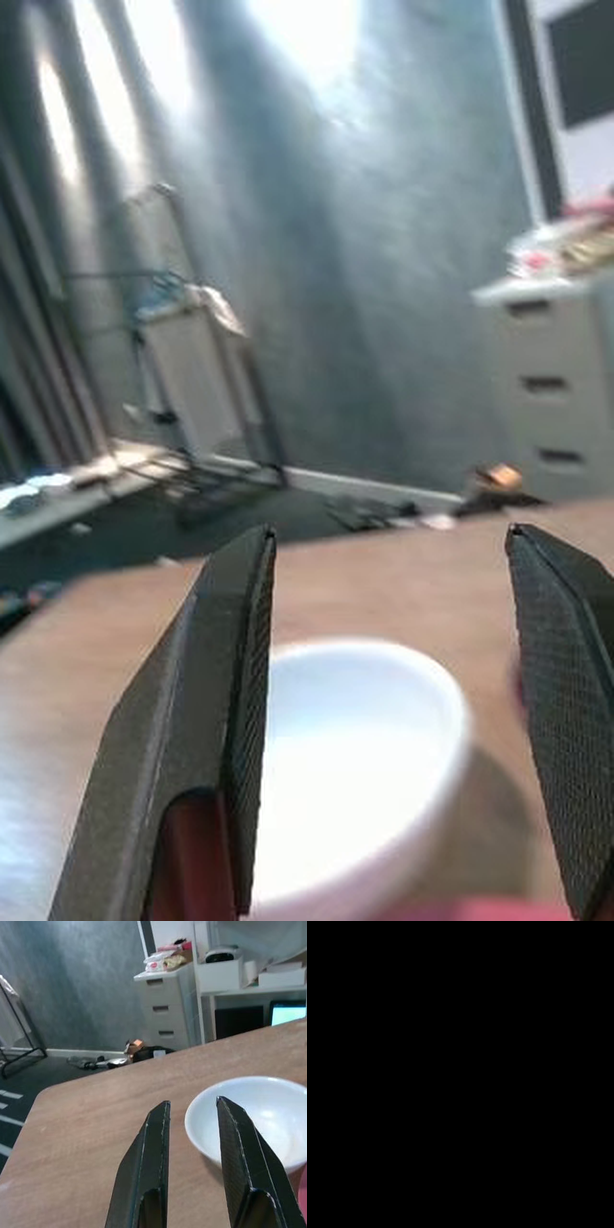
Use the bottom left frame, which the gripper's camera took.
closest to cam between pixel (41, 1175) and pixel (238, 1162)?
A) pixel (41, 1175) B) pixel (238, 1162)
B
From the camera, how far is pixel (222, 1068)?
A) 226 mm B) 489 mm C) 332 mm
B
the camera and pixel (77, 1103) more than 900 mm apart?
A) Yes B) No
B
Work out how far pixel (99, 1085) is from the camera's viewpoint.
A) 166 mm B) 302 mm C) 91 mm D) 550 mm
D
What's the camera's distance to pixel (167, 1124)?
A) 88 mm B) 42 mm C) 184 mm D) 382 mm
A
Need depth of pixel (130, 1066) from the camera.
A) 837 mm B) 595 mm
B
